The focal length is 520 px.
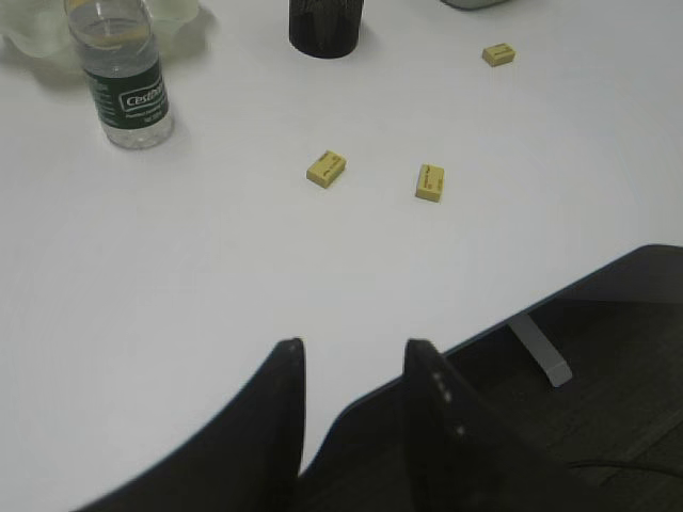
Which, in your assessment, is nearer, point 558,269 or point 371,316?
point 371,316

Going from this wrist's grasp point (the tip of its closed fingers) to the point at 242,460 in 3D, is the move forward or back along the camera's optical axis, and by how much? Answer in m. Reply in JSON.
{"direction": "back", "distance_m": 0.048}

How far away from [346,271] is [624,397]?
975 mm

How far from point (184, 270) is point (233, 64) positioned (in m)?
0.25

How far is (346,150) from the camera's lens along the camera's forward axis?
485 mm

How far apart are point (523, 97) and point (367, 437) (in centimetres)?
71.2

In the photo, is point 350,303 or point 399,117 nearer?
point 350,303

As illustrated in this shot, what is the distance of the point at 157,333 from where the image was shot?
1.169 feet

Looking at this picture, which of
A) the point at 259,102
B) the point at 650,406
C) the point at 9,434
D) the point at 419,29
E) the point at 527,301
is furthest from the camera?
the point at 650,406

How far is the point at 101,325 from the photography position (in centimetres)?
35.5

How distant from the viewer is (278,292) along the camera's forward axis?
386 mm

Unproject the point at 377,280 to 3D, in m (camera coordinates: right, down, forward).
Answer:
(0.027, 0.034, 0.403)

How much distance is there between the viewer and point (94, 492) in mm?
296

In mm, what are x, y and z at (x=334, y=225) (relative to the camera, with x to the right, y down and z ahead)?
(-6, -9, 430)

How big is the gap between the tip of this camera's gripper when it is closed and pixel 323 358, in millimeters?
245

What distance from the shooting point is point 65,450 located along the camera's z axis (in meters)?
0.31

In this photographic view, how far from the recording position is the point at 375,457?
0.99 m

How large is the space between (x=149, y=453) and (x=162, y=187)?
0.693ft

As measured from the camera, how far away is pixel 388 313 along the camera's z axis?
38.7 cm

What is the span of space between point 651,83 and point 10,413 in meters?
0.69

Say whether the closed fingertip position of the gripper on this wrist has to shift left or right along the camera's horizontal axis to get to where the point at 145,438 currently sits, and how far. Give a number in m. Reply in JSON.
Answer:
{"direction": "left", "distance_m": 0.120}

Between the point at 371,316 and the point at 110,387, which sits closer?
the point at 110,387

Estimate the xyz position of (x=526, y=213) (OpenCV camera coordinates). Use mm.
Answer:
(163, -19, 464)

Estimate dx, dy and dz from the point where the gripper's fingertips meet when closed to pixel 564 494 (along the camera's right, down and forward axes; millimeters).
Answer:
(24, -4, -56)

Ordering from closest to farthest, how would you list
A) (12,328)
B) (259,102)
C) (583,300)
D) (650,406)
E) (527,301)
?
(12,328)
(527,301)
(259,102)
(650,406)
(583,300)

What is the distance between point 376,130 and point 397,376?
24.7cm

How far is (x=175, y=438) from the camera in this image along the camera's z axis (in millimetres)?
318
